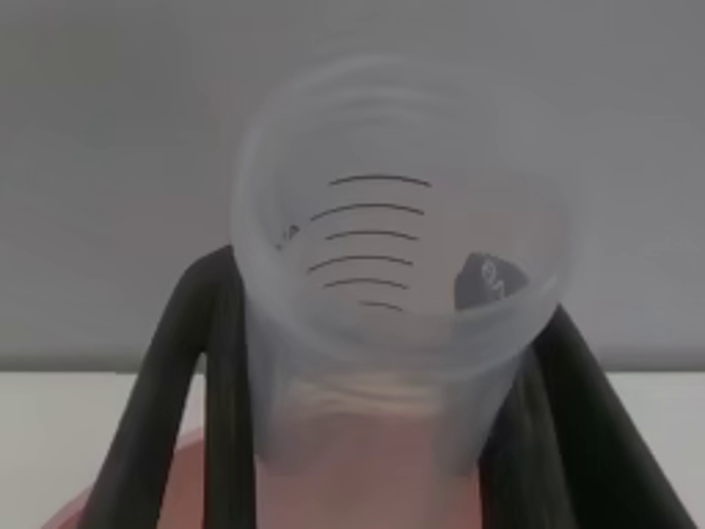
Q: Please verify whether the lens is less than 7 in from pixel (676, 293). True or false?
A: False.
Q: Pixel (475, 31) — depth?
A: Seen from the camera, pixel (475, 31) lies at a depth of 7.9 in.
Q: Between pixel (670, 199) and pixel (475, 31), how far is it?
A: As the crow flies, pixel (475, 31) to pixel (670, 199) is 3.1 in.
